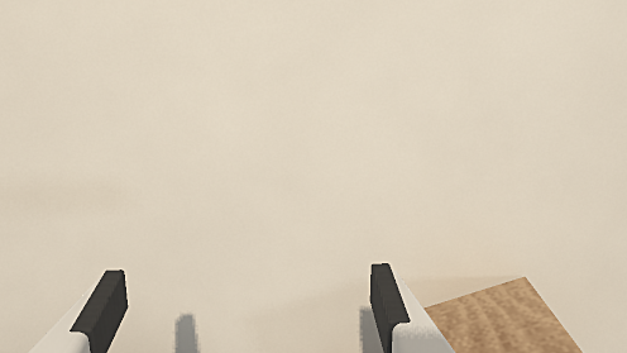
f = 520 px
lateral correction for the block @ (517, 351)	Right
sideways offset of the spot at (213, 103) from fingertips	1.6 cm to the left
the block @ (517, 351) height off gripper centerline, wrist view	4.0 cm down
